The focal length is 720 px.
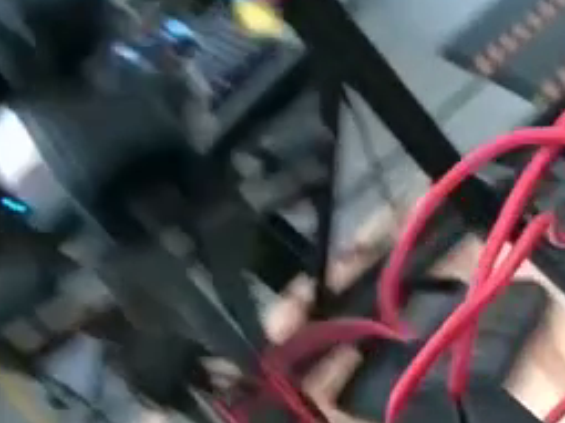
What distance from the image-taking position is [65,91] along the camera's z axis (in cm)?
33.9

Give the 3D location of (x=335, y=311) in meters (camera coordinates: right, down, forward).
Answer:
(0.062, 0.112, 0.803)

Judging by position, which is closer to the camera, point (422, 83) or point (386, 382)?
point (386, 382)

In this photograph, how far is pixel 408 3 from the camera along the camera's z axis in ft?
13.232

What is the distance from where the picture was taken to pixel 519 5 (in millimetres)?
2926

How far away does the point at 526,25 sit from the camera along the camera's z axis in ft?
9.050

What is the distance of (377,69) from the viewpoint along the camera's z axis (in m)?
0.667

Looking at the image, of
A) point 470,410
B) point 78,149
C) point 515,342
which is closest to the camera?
point 470,410

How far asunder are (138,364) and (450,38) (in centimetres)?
280.6

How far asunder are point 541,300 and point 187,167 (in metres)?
0.377

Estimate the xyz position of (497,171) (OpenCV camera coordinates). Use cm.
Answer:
(22.9, -4.3, 74.4)

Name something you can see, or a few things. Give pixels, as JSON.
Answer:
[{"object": "red wire", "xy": [453, 370]}]

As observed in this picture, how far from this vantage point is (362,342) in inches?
29.65

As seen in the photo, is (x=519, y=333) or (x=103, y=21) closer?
(x=103, y=21)

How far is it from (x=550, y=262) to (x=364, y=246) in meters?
0.288

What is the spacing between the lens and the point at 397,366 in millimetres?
675

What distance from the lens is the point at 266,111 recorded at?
1129mm
